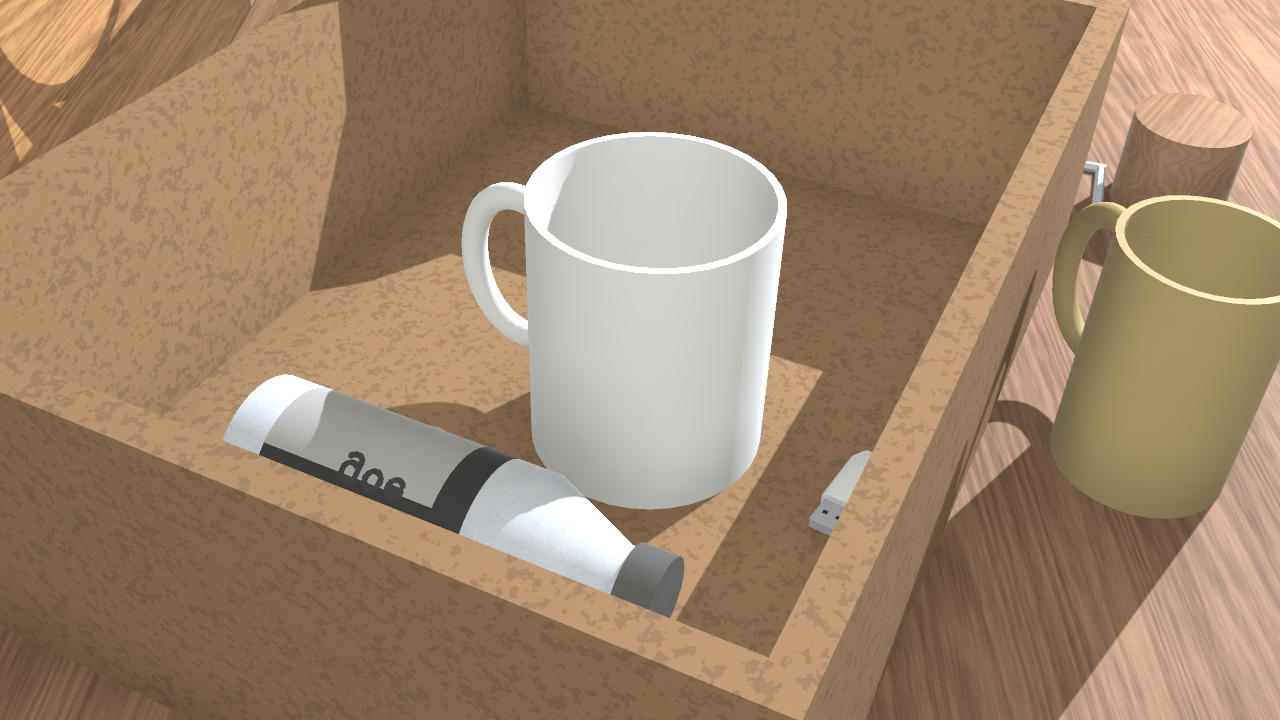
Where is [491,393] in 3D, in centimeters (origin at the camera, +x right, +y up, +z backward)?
(-5.9, -1.3, -51.6)

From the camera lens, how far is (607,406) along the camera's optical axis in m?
0.440

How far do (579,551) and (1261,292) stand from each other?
26.5cm

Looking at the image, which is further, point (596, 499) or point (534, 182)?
point (596, 499)

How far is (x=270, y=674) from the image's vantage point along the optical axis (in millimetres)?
356

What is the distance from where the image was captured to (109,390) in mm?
469

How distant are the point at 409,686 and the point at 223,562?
0.190 feet

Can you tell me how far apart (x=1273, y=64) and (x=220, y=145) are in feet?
2.028

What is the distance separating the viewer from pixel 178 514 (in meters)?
0.328

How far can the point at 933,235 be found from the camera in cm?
61.3

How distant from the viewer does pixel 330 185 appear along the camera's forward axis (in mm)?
556

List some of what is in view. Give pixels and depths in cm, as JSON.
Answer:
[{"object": "mug", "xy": [1165, 350], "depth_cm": 43.3}]

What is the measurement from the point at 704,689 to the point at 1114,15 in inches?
15.10

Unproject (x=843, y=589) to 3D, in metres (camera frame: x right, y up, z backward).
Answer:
(0.046, -0.052, -0.289)

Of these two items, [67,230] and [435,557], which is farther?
[67,230]

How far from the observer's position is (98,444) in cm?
32.5

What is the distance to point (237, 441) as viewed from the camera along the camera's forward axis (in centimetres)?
42.5

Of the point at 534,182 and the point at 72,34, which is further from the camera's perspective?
the point at 72,34
